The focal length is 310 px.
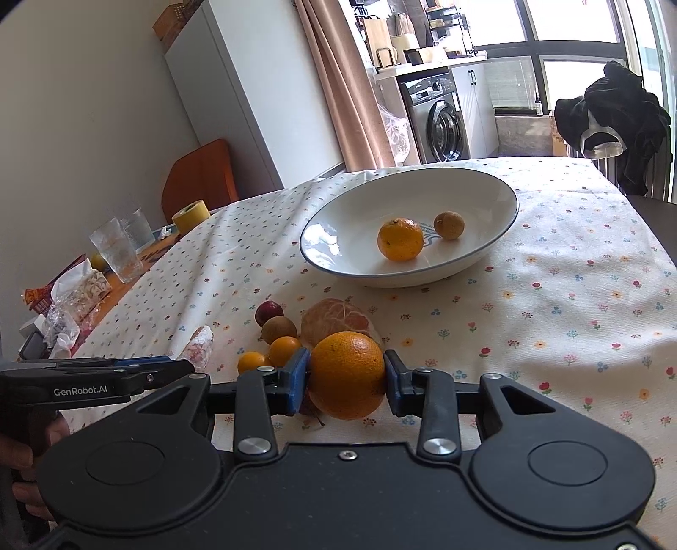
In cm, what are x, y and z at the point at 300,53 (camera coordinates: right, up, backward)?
(-18.5, 89.2, -100.1)

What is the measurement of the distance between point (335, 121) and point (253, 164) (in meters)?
0.38

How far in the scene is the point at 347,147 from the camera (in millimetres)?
1237

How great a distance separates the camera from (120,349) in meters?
0.32

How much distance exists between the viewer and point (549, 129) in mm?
2008

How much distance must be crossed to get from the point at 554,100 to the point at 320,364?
2882 millimetres

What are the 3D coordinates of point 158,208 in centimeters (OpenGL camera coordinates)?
(-88.3, 33.3, -126.0)

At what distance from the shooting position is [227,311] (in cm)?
31.4

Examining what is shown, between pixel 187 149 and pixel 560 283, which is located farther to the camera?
pixel 187 149

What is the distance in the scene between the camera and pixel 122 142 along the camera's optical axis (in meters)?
1.04

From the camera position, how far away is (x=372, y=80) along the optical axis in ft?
4.02

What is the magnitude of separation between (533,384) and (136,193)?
1.53 meters

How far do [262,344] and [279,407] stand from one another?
171 millimetres

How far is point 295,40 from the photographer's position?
3.169 feet

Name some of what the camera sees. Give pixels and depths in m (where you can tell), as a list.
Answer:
- mandarin (400, 239): 0.262 m
- whole orange (347, 374): 0.118 m
- white bowl (503, 220)

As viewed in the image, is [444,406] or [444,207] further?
[444,207]

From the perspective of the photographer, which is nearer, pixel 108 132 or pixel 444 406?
pixel 444 406

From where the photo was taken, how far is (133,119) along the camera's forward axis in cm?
104.8
